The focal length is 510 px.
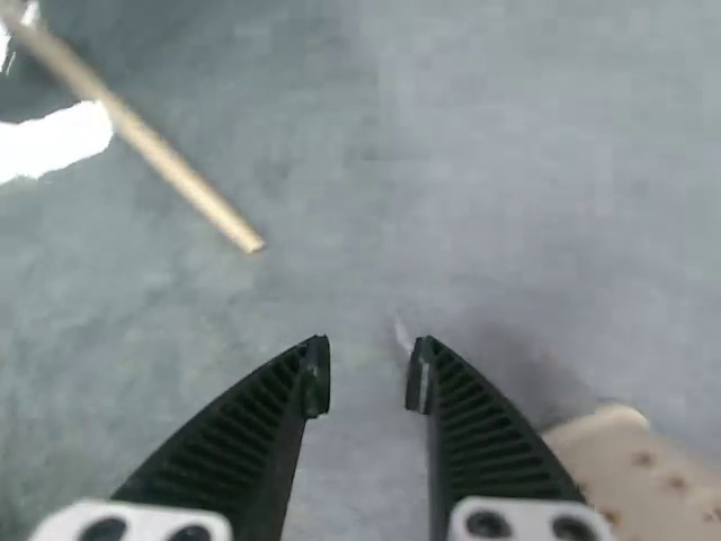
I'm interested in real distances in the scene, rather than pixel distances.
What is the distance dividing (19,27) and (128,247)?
0.258ft

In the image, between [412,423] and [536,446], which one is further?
[412,423]

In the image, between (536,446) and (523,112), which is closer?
(536,446)

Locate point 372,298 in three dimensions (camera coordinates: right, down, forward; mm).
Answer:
(1, 10, 193)

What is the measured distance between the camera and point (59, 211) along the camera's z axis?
17.2 cm

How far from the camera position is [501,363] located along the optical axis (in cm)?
20.4

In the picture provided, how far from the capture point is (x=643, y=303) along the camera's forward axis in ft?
0.690

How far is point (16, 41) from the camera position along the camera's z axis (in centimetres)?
16.4

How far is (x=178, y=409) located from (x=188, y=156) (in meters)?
0.091

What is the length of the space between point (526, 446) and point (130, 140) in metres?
0.156

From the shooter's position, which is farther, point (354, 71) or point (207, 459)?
point (354, 71)

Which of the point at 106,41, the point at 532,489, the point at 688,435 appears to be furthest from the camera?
the point at 688,435

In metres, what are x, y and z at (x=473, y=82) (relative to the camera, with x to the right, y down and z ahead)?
(0.038, -0.070, 0.190)

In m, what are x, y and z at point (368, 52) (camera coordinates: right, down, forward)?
(-0.001, -0.078, 0.182)

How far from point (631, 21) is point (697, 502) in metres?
0.173

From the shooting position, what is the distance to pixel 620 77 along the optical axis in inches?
7.81

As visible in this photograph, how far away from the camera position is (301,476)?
19.8 cm

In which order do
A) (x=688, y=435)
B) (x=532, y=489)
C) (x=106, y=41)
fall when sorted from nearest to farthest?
(x=532, y=489) < (x=106, y=41) < (x=688, y=435)

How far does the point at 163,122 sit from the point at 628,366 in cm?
20.3

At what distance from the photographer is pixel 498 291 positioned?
20.0 cm

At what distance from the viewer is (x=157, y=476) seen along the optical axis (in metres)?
0.084

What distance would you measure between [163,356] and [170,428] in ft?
0.090

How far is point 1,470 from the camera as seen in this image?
0.181 meters
